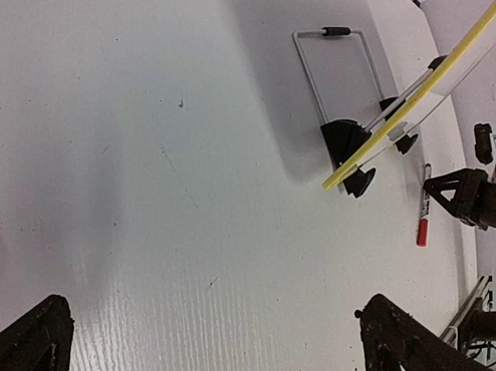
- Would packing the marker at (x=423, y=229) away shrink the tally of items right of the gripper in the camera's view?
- yes
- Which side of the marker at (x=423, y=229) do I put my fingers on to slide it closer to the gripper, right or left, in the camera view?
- right
